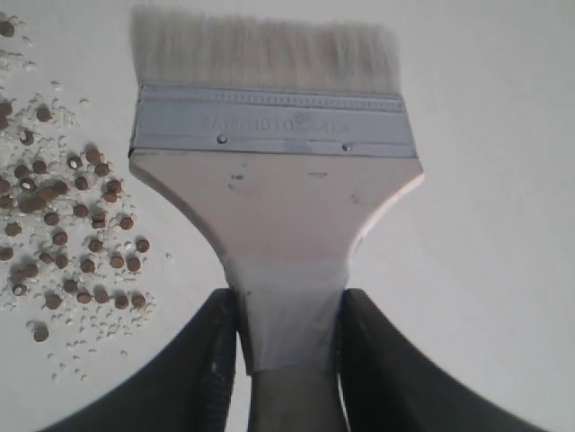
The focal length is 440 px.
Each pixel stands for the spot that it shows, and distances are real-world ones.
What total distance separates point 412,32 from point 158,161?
22.4 centimetres

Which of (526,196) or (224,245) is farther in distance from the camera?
(526,196)

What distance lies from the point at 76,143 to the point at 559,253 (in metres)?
0.33

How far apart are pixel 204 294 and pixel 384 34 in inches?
7.89

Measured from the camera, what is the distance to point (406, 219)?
0.978ft

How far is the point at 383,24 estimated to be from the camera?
0.920 feet

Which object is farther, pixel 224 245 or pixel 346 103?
pixel 346 103

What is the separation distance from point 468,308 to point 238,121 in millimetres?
255

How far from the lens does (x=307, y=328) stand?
95 millimetres

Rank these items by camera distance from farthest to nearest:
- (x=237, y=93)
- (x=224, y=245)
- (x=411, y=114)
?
(x=411, y=114), (x=237, y=93), (x=224, y=245)

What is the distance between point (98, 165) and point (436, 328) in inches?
9.74

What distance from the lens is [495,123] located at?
0.986 ft

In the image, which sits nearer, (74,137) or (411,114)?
(74,137)

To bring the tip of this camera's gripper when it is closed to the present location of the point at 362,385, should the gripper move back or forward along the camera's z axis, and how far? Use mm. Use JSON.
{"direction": "back", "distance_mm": 46}

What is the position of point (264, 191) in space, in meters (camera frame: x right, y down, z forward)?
(-0.006, -0.002, 0.116)

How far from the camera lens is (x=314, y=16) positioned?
272 mm

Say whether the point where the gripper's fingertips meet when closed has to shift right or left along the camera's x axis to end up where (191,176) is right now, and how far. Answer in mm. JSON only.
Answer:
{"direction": "left", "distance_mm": 26}

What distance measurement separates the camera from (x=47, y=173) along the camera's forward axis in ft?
0.85

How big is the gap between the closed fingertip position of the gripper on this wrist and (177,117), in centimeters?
6.5

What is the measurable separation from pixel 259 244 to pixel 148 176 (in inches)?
1.36

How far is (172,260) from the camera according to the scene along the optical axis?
0.28 metres

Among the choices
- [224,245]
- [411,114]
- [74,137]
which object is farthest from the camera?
[411,114]

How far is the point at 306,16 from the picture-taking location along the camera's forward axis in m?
0.27

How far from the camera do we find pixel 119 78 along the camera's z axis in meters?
0.26

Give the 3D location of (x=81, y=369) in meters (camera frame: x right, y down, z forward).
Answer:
(-0.126, 0.106, 0.276)

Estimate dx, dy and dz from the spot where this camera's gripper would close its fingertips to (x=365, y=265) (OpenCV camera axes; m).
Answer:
(0.052, 0.012, 0.177)

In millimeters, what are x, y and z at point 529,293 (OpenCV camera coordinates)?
(175, 68, 320)
